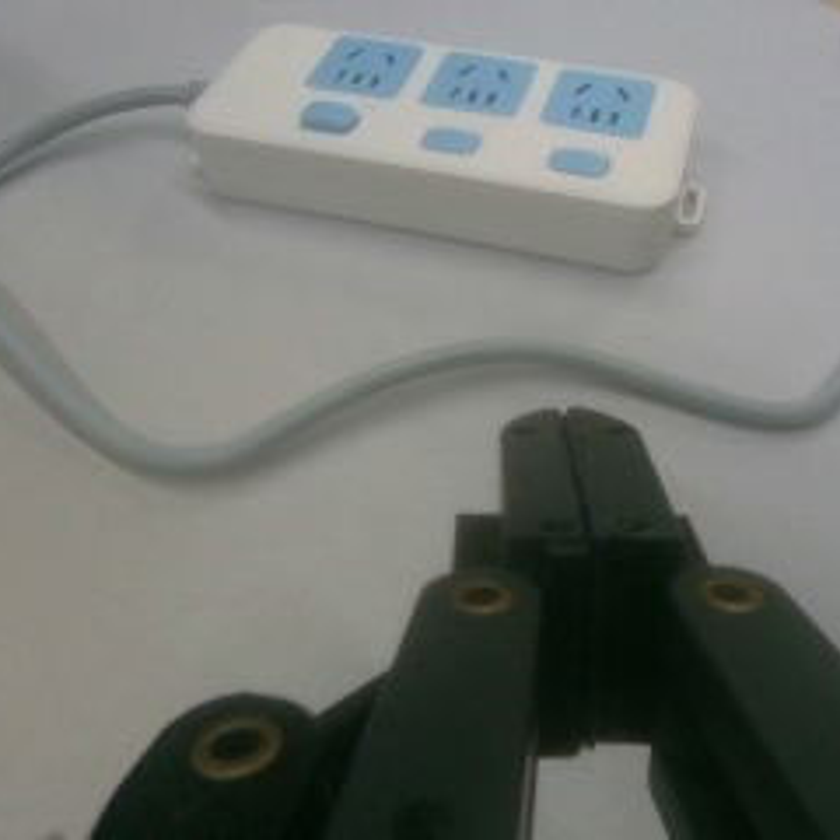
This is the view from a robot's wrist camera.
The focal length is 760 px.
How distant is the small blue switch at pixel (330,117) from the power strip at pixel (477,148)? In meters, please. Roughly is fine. 0.05 m
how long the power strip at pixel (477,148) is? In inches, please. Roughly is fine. 6 in
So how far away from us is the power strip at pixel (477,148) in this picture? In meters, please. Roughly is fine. 0.24 m
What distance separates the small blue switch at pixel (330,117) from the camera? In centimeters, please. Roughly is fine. 25 cm
